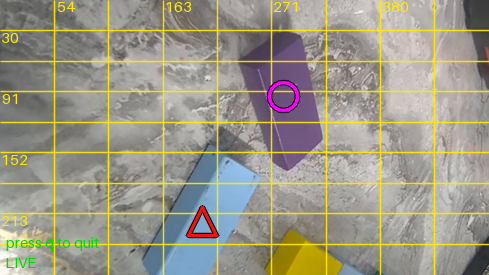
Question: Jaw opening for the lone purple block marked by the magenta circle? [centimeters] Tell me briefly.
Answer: Something like 3.2 centimetres.

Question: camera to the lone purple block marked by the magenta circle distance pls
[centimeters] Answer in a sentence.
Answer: It's 17.3 centimetres away.

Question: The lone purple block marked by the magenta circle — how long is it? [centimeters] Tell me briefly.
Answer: Somewhere around 6.1 centimetres.

